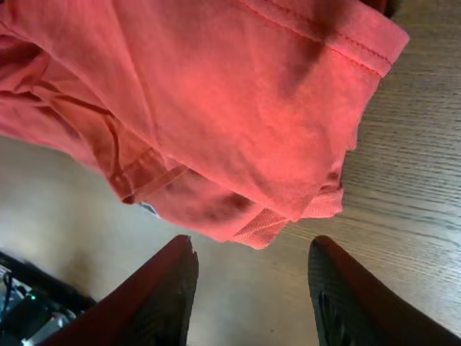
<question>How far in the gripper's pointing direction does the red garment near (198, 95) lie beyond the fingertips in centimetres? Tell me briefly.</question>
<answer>About 6.9 centimetres.</answer>
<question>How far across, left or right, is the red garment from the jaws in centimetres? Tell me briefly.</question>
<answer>Around 2.4 centimetres left.</answer>
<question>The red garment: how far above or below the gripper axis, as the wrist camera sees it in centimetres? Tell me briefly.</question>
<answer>Just 4.4 centimetres up.</answer>
